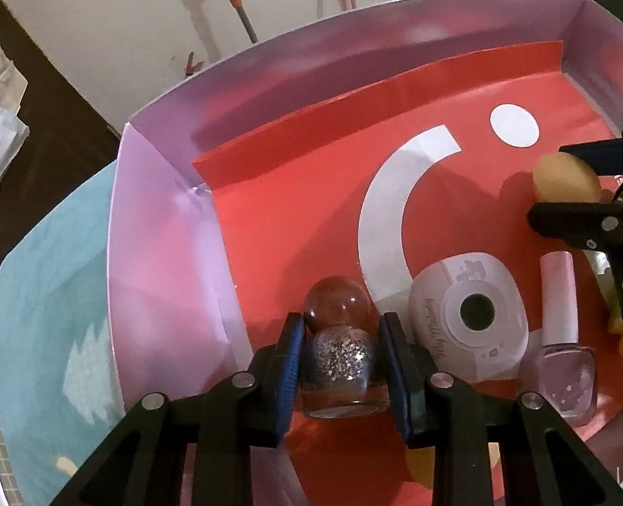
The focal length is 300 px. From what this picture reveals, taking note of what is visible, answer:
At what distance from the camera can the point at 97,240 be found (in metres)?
0.192

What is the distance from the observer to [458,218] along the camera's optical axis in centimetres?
13.0

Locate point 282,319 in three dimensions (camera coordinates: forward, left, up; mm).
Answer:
(136, 14, -30)

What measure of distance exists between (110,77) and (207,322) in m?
1.208

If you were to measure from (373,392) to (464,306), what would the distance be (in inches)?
1.70

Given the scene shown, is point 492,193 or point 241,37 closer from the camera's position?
point 492,193

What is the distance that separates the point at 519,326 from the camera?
0.089m

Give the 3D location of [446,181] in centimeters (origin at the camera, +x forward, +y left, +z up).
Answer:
(13.7, -6.7, 3.6)

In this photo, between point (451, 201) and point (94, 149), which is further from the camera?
point (94, 149)

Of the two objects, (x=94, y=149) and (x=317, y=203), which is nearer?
(x=317, y=203)

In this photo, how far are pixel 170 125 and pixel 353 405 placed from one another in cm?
14.5

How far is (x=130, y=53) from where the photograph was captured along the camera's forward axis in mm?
764

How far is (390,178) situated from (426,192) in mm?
19

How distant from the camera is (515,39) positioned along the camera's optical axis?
123 mm

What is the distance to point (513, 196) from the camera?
12.6 cm

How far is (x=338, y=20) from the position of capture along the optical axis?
0.107 m

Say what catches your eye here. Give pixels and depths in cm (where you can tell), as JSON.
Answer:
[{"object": "lilac case", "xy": [471, 320], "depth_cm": 9.3}, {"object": "glitter bottle", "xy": [343, 367], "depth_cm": 9.3}, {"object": "lilac-walled tray", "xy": [156, 246], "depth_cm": 11.5}, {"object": "teal mat", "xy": [48, 285]}, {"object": "pale pink polish bottle", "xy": [560, 340], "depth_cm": 8.5}]

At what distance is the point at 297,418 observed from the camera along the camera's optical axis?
0.117 m
